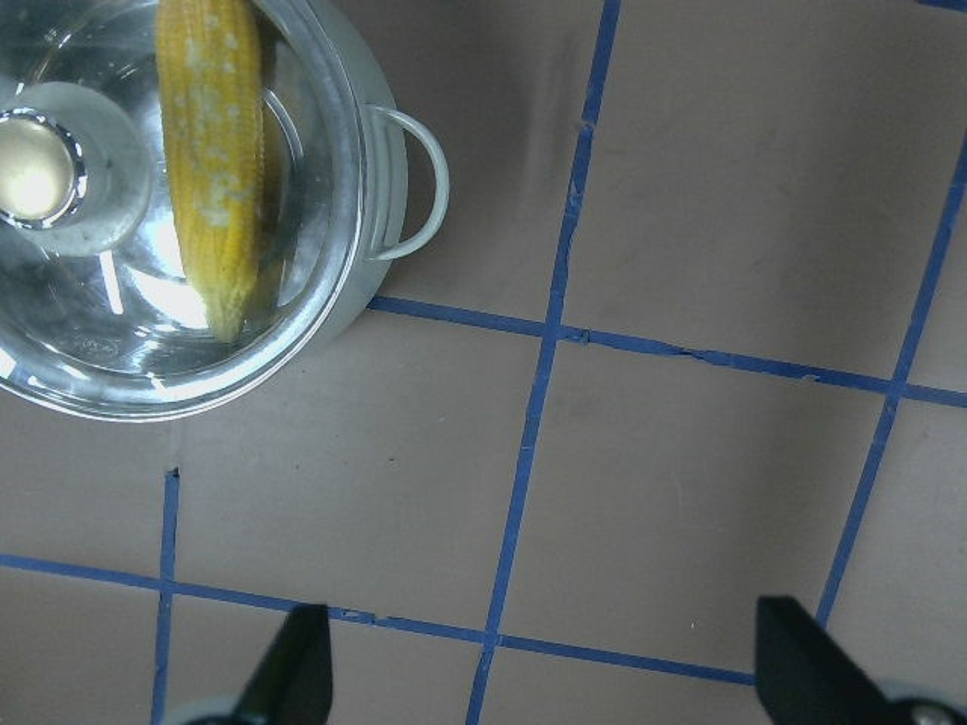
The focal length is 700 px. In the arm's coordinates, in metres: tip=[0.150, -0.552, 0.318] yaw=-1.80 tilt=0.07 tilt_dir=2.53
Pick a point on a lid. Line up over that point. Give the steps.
Lid: pixel (106, 336)
Where the gripper would land: (516, 365)
Gap right in the image ≈ -0.218 m
Gap up in the image ≈ 0.038 m
Image right, in the arm's axes = (cos(yaw), sin(yaw)) = (cos(-1.80), sin(-1.80)) = (-0.227, -0.974)
Image up, in the arm's axes = (-sin(yaw), cos(yaw)) = (0.974, -0.227)
Move = gap right × image right + gap up × image up = -0.218 × (-0.227, -0.974) + 0.038 × (0.974, -0.227) = (0.086, 0.204) m
New position = tip + move = (0.150, -0.552) + (0.086, 0.204) = (0.236, -0.348) m
Length of the move = √(0.086² + 0.204²) = 0.221 m
Lined up already (within 0.02 m)? 0.221 ≥ 0.02, so no
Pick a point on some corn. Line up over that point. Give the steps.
Corn: pixel (209, 74)
Where the gripper would land: (516, 365)
Gap right in the image ≈ -0.152 m
Gap up in the image ≈ 0.168 m
Image right, in the arm's axes = (cos(yaw), sin(yaw)) = (cos(-1.80), sin(-1.80)) = (-0.227, -0.974)
Image up, in the arm's axes = (-sin(yaw), cos(yaw)) = (0.974, -0.227)
Move = gap right × image right + gap up × image up = -0.152 × (-0.227, -0.974) + 0.168 × (0.974, -0.227) = (0.198, 0.110) m
New position = tip + move = (0.150, -0.552) + (0.198, 0.110) = (0.348, -0.442) m
Length of the move = √(0.198² + 0.110²) = 0.227 m
Lined up already (within 0.02 m)? 0.227 ≥ 0.02, so no
